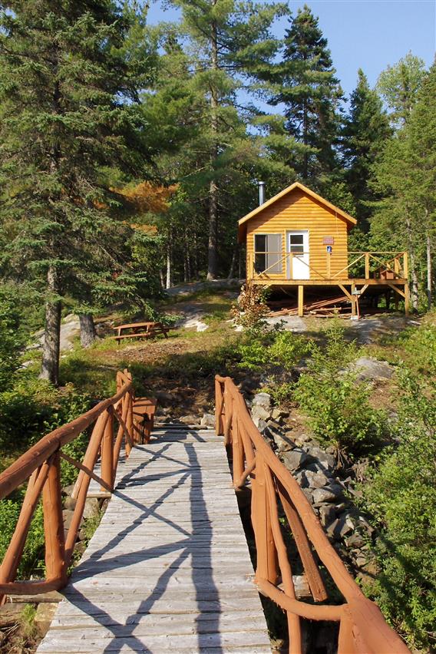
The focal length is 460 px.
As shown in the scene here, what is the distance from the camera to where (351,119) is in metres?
36.0

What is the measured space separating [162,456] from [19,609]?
282 centimetres

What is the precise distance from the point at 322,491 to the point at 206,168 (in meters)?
20.7

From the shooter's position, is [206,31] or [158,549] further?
[206,31]

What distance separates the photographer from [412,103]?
107ft

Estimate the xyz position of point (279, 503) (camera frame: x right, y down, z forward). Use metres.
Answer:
(1.00, 2.87, 7.47)

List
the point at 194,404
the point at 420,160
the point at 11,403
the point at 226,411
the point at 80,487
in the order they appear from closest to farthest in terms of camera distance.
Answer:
the point at 80,487 < the point at 226,411 < the point at 11,403 < the point at 194,404 < the point at 420,160

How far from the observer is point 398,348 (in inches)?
611

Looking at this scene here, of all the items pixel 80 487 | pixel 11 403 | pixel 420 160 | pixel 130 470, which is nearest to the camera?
pixel 80 487

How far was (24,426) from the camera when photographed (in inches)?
370

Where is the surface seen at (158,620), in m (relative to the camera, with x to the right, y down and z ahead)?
(-0.40, 1.97, 3.09)

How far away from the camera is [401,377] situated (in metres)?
6.38

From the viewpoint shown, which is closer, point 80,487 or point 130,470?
point 80,487

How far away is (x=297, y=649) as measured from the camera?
2307 millimetres

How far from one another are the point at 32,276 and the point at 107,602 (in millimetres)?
8404

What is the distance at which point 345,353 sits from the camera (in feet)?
36.1

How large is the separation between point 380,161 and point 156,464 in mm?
32476

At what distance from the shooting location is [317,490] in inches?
291

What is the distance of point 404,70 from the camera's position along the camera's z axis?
105 feet

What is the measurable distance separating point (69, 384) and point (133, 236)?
407 centimetres

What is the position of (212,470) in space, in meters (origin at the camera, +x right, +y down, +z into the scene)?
(-0.08, 1.97, 6.34)

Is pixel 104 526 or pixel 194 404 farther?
pixel 194 404

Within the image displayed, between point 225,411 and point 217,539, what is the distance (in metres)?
3.82
